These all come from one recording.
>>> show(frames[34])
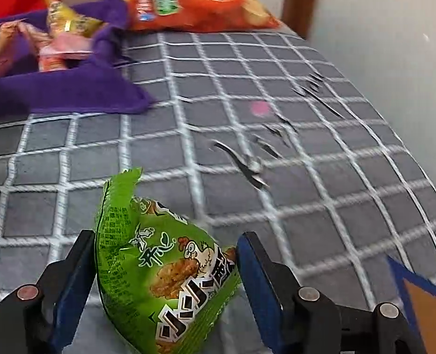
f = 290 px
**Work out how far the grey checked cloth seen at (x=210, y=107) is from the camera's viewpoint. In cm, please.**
23.0 cm

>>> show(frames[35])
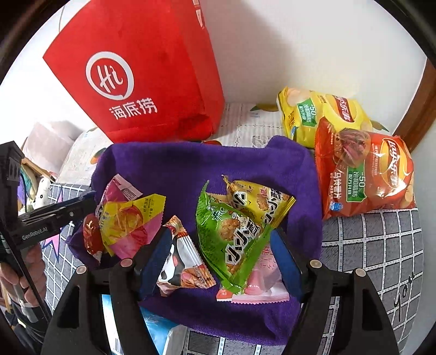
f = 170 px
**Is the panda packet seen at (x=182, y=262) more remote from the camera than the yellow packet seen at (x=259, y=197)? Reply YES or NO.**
NO

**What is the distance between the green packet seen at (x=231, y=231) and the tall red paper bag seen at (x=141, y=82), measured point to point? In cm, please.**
19.5 cm

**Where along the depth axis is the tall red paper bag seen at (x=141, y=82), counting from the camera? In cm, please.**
15.8 cm

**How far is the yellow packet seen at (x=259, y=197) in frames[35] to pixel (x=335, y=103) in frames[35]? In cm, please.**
19.5 cm

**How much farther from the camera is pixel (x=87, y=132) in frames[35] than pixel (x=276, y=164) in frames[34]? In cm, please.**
18.7 cm

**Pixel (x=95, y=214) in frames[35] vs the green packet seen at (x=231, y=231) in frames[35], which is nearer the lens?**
the green packet seen at (x=231, y=231) in frames[35]

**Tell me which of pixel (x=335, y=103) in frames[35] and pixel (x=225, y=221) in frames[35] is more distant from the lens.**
pixel (x=335, y=103) in frames[35]

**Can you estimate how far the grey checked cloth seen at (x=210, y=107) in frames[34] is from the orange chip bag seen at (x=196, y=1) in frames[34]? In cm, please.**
18.9 cm

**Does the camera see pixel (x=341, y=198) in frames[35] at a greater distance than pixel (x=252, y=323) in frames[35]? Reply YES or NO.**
YES

